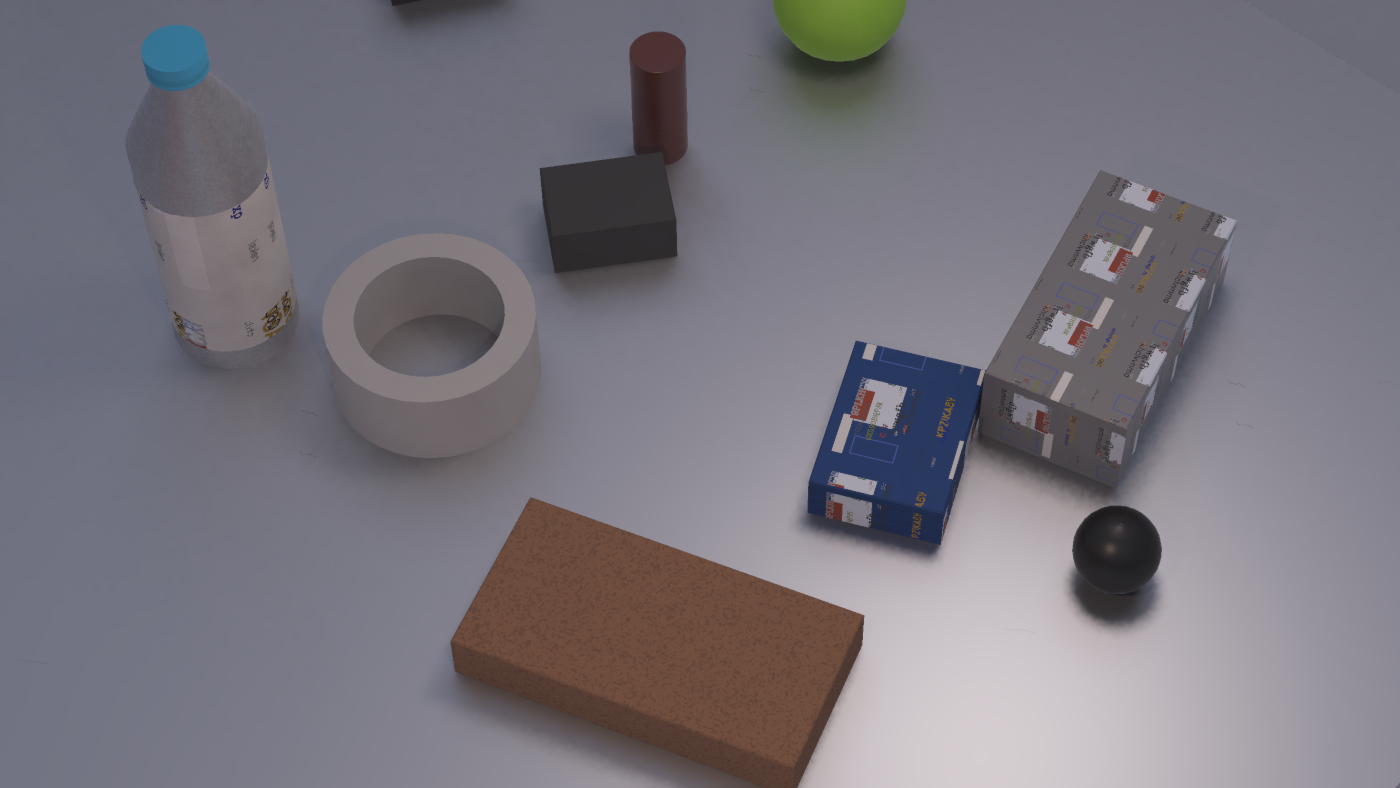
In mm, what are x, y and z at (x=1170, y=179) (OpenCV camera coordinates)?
(254, -116, 1538)

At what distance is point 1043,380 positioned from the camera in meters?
1.39

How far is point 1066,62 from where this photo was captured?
62.54 inches

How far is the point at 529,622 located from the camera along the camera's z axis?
52.87 inches

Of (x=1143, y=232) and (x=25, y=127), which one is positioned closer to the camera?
(x=1143, y=232)

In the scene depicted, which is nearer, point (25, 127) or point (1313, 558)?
point (1313, 558)

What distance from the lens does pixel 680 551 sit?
136.6 centimetres

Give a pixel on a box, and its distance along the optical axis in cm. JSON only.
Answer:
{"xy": [659, 645], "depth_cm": 133.5}

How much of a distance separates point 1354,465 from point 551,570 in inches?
16.05

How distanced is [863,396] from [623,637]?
0.599 ft

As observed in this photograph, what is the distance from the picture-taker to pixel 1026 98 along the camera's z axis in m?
1.57

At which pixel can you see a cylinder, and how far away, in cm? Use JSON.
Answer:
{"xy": [659, 95], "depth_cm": 150.1}

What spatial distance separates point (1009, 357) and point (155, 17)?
0.55 metres

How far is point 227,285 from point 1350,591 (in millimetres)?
572

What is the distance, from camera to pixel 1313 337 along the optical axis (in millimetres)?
1474

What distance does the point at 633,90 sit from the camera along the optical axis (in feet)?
4.95

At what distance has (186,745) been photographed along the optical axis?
133.9 centimetres

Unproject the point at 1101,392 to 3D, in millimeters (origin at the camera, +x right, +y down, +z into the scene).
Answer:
(196, -1, 1390)
